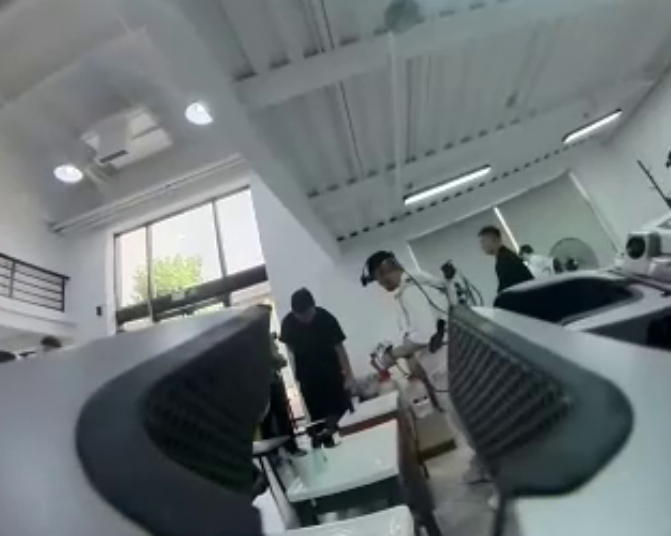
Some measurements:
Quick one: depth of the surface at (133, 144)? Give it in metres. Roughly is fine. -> Its depth is about 5.41 m.
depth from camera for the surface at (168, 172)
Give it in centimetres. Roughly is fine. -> The surface at (168, 172) sits about 598 cm away.
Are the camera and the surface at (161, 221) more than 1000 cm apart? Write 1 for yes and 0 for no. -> 0
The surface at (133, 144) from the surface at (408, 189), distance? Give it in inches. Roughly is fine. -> About 204 in.
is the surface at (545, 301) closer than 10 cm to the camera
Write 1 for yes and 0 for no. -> 0
